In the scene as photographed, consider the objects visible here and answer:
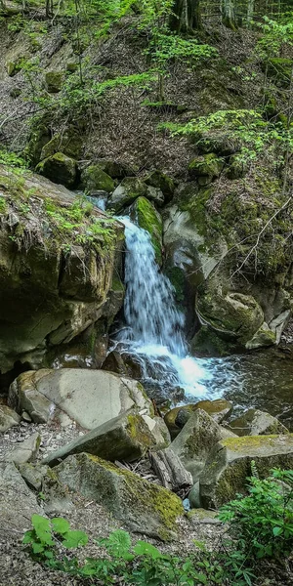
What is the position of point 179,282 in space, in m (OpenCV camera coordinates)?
(0.76, -0.24, 9.46)

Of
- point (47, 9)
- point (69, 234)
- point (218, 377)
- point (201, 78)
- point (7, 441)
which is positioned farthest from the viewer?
point (47, 9)

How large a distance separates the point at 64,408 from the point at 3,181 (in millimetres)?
3268

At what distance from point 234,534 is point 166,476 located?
157cm

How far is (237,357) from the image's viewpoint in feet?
29.3

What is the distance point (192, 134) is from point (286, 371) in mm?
6460

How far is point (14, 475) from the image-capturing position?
128 inches

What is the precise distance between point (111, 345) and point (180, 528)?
541 cm

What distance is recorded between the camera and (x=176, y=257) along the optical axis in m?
9.52

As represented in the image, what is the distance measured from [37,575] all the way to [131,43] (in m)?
15.0

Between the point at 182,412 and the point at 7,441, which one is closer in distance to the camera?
the point at 7,441

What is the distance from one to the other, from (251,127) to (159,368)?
562 centimetres

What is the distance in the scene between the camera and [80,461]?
361 cm

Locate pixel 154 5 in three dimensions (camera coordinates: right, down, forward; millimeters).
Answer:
(202, -6997, 9969)

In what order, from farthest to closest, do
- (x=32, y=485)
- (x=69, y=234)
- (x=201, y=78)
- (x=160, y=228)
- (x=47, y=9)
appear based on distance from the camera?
(x=47, y=9)
(x=201, y=78)
(x=160, y=228)
(x=69, y=234)
(x=32, y=485)

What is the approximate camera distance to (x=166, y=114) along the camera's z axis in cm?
1176

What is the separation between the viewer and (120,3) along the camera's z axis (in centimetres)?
984

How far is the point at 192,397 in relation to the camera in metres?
7.53

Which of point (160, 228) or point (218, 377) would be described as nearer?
point (218, 377)

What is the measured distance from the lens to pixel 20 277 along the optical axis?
5668 millimetres

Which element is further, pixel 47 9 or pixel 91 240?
pixel 47 9

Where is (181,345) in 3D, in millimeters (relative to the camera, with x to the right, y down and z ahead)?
(770, 1160, 9102)

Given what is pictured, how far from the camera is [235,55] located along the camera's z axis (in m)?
13.4
